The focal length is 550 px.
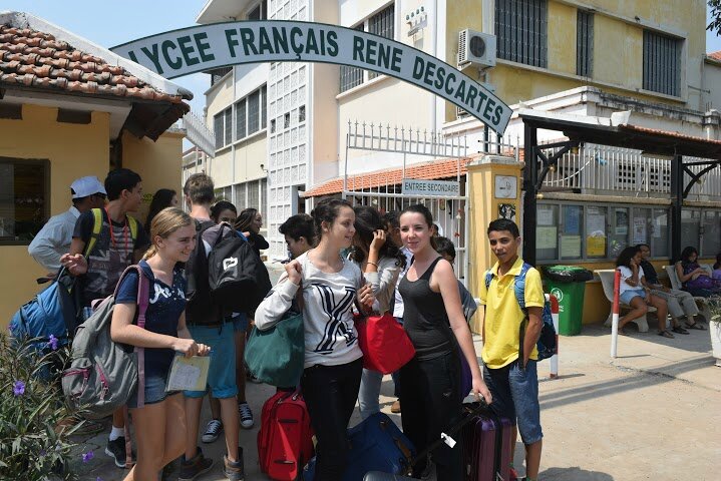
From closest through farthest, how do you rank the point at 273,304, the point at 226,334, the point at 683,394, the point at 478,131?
the point at 273,304, the point at 226,334, the point at 683,394, the point at 478,131

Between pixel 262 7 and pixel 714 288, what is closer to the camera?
pixel 714 288

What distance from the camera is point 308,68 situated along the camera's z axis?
691 inches

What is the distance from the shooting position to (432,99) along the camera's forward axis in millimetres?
13570

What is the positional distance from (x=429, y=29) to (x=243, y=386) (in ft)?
37.4

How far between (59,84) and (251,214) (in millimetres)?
1982

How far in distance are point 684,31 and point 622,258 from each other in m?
12.8

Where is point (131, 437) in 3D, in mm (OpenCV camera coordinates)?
(-1762, 1519, 4203)

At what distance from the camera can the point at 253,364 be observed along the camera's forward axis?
287cm

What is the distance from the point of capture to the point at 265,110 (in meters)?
21.2

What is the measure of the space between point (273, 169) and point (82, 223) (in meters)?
16.9

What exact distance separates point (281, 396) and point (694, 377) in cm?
520

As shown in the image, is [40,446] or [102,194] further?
[102,194]

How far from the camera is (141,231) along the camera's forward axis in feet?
12.8

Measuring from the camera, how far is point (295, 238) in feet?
14.5

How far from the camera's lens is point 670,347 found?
7.77 m

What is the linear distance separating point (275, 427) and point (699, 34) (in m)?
20.1

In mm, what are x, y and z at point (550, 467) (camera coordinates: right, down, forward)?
(1356, 1625, 3900)

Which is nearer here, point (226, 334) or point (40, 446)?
point (40, 446)

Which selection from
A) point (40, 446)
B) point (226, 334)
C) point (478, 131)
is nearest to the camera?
point (40, 446)

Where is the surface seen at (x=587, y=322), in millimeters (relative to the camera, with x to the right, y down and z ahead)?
(3844, 1386, 9250)

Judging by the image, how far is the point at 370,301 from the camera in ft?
10.0

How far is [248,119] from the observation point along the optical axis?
2286 centimetres
